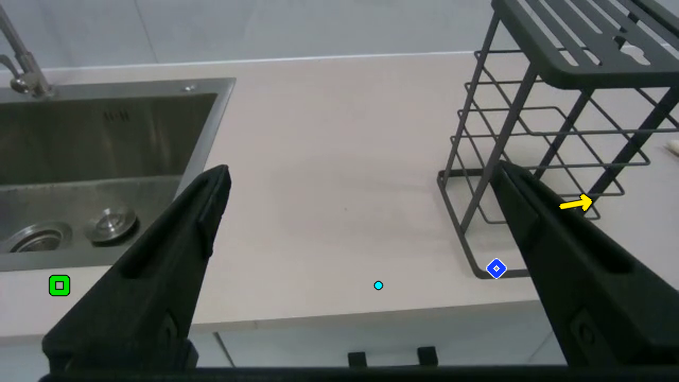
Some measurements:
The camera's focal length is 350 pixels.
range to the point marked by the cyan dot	13 inches.
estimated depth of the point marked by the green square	13 inches.
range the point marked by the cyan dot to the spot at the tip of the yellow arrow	9 inches.
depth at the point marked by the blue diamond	13 inches.
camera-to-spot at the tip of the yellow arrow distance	13 inches.
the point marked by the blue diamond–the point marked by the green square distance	16 inches.
